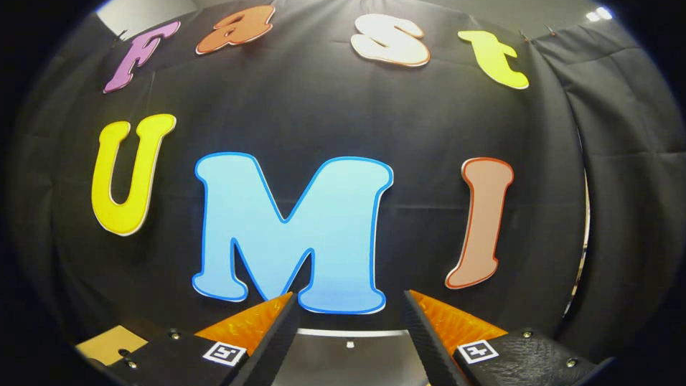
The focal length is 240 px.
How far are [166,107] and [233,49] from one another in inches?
8.27

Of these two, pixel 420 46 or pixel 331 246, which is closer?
pixel 331 246

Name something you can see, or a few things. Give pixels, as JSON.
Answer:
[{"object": "lid", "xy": [348, 368]}]

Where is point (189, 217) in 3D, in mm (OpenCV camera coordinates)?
(-276, 49, 343)

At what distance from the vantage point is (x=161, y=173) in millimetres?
341

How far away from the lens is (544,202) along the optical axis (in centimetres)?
39.5

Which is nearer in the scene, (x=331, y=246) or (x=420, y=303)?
(x=420, y=303)

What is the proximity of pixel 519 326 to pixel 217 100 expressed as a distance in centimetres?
95.8

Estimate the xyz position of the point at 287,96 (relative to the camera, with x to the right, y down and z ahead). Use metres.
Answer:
(-0.102, -0.199, 0.374)

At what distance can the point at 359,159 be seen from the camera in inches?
14.19

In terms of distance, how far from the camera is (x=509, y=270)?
40.2cm

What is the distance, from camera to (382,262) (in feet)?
1.158

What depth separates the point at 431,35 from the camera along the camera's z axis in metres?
0.424

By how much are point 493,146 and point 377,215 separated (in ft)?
0.992

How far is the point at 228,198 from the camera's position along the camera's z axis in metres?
0.343

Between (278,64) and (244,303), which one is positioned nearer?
(244,303)

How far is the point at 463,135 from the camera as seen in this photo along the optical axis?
0.387 m

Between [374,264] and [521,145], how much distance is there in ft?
1.474
